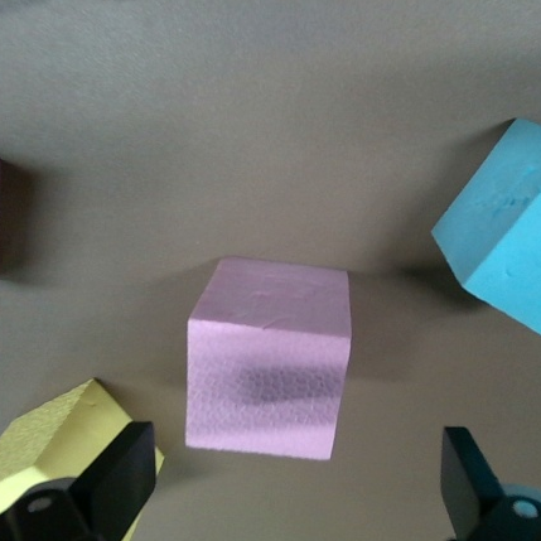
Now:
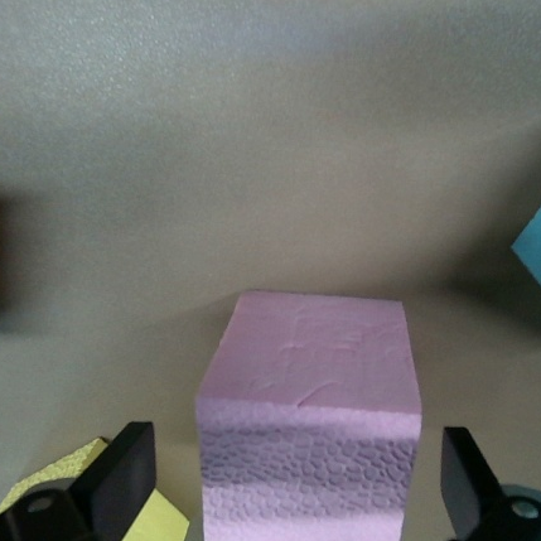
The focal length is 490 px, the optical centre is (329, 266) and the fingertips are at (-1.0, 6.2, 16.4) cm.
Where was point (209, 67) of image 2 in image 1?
[209, 81]
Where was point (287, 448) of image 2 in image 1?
[254, 362]
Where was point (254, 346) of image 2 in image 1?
[232, 291]
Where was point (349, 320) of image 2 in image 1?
[305, 280]
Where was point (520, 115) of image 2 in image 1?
[437, 133]
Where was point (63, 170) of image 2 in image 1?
[86, 152]
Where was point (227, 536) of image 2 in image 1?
[203, 435]
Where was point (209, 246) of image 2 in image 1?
[199, 219]
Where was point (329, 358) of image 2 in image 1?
[287, 303]
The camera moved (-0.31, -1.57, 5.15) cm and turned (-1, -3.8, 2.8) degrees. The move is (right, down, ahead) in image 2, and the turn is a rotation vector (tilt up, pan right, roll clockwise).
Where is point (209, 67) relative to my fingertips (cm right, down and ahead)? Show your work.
Same point in image 1: (209, 81)
Lens distortion: small
With the camera's turn undone = (209, 81) rotated by (1, 3.8, -2.8) degrees = (233, 79)
Shift in x = 233 - 209 = 24 px
Pixels from centre = 233 - 329 = -96 px
Depth = (focal length * move right - pixels from centre * move ahead) / shift = (490 * (-0.31) - (-96) * 5.15) / 24 = (-151.9 - (-494.4)) / 24 = 342.5 / 24 = 14.3 cm
Right of the camera = (x - centre x) * depth / focal length = (209 - 329) * 14.3 / 490 = -3.5 cm
Down from the camera = (y - centre y) * depth / focal length = (67 - 266) * 14.3 / 490 = -5.8 cm
From the fingertips = (right, down, depth) - fingertips = (-3.5, -5.8, 14.3) - (-1.0, 6.2, 16.4) = (-2.5, -12.0, -2.1) cm
Between the fingers? no
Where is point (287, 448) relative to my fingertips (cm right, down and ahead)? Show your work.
Same point in image 1: (254, 362)
Lens distortion: small
With the camera's turn undone = (254, 362) rotated by (1, 3.8, -2.8) degrees = (292, 355)
Shift in y = 355 - 448 = -93 px
Pixels from centre = 355 - 266 = 89 px
Depth = (focal length * move down - pixels from centre * move ahead) / shift = (490 * (-1.57) - 89 * 5.15) / (-93) = (-769.3 - 458.35) / (-93) = -1227.65 / (-93) = 13.2 cm
Right of the camera = (x - centre x) * depth / focal length = (287 - 329) * 13.2 / 490 = -1.1 cm
Down from the camera = (y - centre y) * depth / focal length = (448 - 266) * 13.2 / 490 = 4.9 cm
From the fingertips = (right, down, depth) - fingertips = (-1.1, 4.9, 13.2) - (-1.0, 6.2, 16.4) = (-0.1, -1.3, -3.2) cm
Between the fingers? maybe
